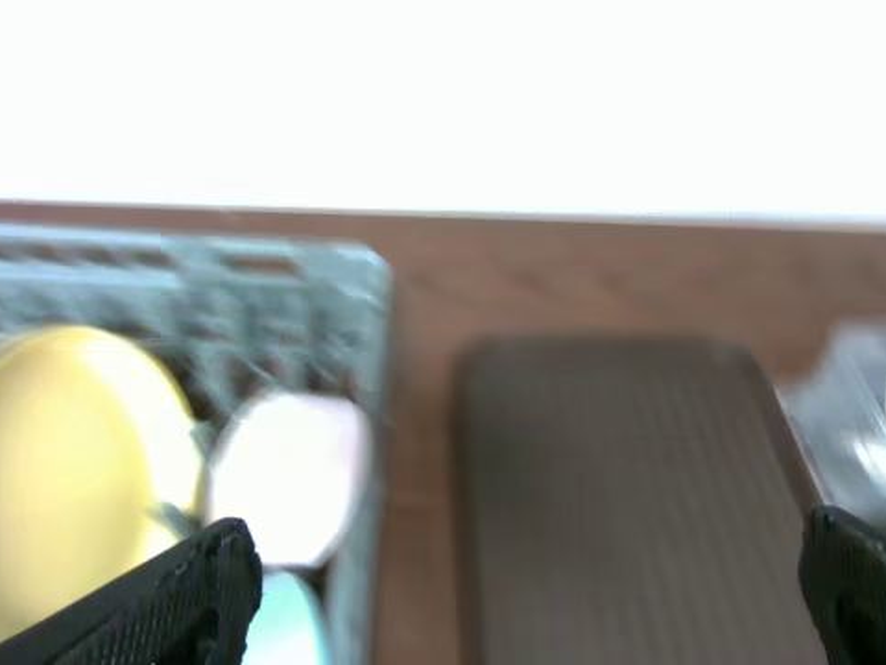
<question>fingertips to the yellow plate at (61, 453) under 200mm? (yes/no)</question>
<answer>no</answer>
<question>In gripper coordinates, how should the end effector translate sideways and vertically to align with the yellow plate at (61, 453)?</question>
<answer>left: 266mm / down: 142mm</answer>
